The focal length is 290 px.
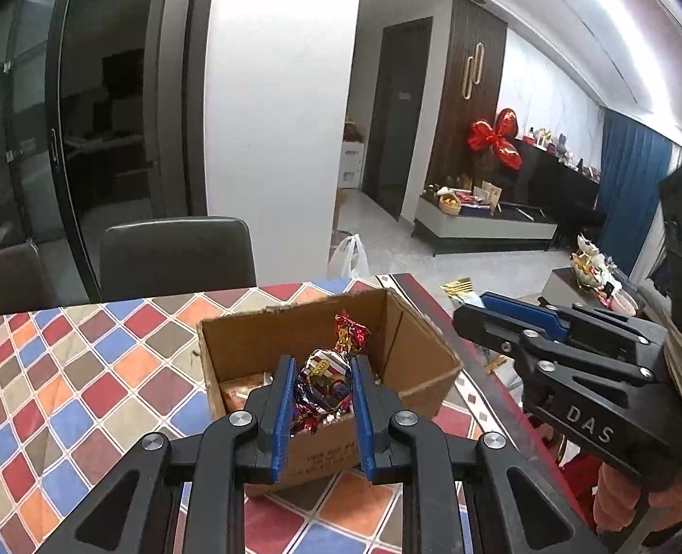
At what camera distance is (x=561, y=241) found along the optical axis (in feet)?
10.127

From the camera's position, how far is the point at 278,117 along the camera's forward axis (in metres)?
1.052

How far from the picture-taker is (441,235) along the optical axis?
2253mm

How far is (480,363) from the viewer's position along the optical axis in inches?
18.21

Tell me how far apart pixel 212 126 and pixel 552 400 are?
1.243 metres

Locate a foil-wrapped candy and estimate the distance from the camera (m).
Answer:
(326, 380), 0.108 m

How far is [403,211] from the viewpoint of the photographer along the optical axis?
275.9 cm

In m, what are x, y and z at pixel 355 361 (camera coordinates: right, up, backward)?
(0.006, -0.033, -0.113)

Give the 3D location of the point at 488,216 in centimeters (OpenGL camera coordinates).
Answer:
(129.5, 53.3, -230.7)

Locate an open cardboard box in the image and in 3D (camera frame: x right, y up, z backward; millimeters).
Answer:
(426, 347), at (97, -78, -315)

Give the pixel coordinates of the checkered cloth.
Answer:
[63, 371]

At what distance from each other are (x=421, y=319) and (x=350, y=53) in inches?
46.72

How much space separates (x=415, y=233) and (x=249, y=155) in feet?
6.007

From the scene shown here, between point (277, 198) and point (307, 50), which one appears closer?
point (307, 50)

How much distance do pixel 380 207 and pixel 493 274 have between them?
4.650ft

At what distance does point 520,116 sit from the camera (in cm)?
220.1

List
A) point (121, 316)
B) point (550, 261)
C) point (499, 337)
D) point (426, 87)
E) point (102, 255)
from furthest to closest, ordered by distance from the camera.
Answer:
point (550, 261), point (426, 87), point (102, 255), point (121, 316), point (499, 337)

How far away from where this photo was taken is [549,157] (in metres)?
2.482

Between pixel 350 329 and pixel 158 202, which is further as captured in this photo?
pixel 158 202

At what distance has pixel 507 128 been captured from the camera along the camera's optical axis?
211.4 centimetres
